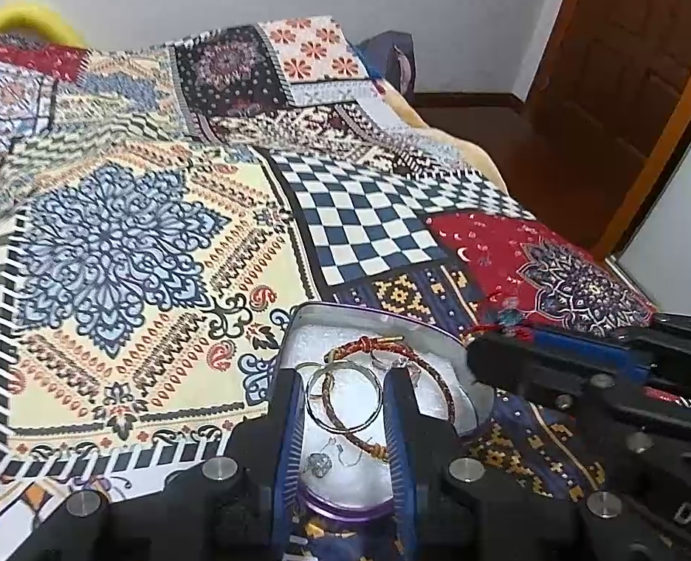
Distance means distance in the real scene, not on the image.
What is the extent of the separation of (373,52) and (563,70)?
1010 mm

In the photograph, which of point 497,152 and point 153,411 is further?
point 497,152

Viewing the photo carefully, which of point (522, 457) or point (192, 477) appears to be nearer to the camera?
point (192, 477)

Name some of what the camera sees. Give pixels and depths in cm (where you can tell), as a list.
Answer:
- purple-rimmed jewelry tray [404,327]: 21.3 cm
- small silver pendant [320,463]: 17.0 cm
- silver hoop [345,401]
- red-brown braided bracelet [445,393]

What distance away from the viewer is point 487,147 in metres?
1.76

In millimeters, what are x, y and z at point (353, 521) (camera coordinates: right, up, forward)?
(3, -91, 154)

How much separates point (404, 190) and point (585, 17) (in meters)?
1.87

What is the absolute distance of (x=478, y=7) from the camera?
1563 millimetres

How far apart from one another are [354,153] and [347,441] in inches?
13.97

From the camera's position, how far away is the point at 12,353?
17.8cm

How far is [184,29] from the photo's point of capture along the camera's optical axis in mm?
1137

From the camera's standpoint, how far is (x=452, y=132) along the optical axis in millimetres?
1768

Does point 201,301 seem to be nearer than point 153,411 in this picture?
No

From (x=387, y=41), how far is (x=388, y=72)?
0.356 ft

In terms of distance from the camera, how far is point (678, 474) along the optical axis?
7.2 cm

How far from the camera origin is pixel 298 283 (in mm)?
258

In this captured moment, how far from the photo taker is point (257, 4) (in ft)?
3.90

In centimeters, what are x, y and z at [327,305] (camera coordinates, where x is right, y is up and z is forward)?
(-0.8, -1.2, 21.3)
